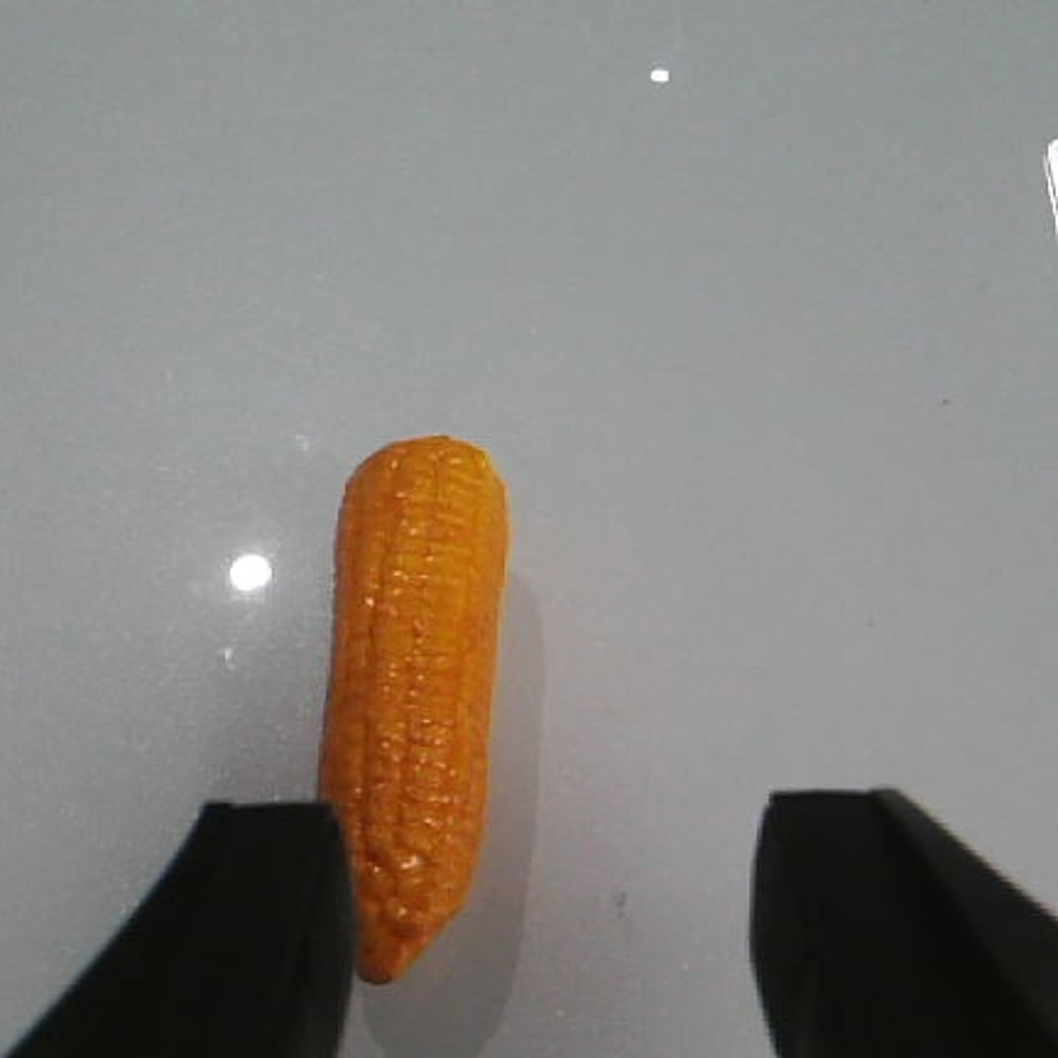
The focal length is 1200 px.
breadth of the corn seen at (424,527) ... 0.04 m
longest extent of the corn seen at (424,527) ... 0.13 m
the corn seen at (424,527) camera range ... 0.30 m
